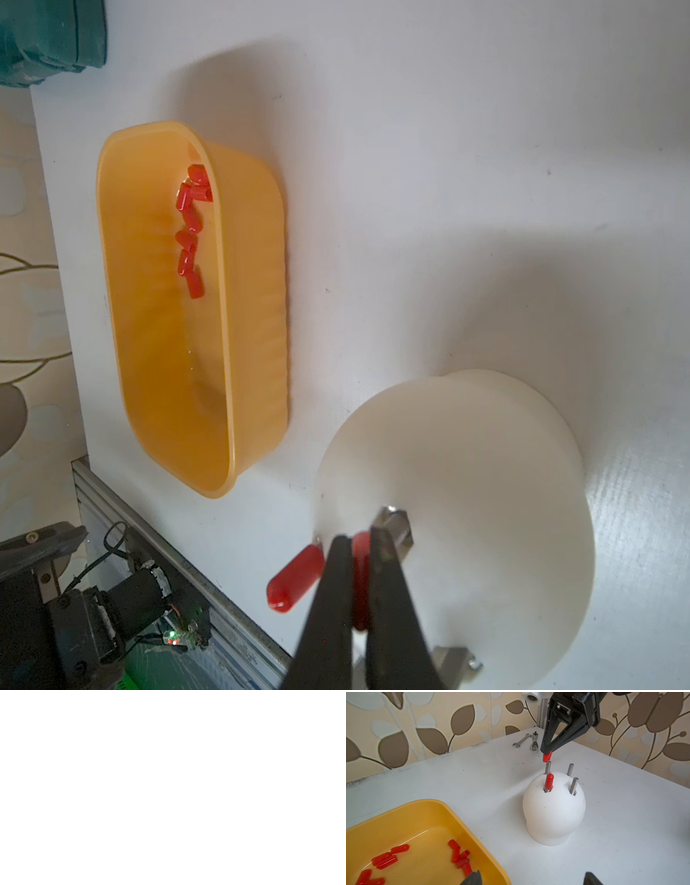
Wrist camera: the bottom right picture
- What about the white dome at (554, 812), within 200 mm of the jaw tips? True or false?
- true
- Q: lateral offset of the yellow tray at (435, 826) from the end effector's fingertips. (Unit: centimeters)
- Approximately 18.8 cm to the left.
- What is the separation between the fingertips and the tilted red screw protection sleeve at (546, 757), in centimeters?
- 21.5 cm, roughly.
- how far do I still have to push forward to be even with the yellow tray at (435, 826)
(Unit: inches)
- The yellow tray at (435, 826) is 6.5 in ahead.
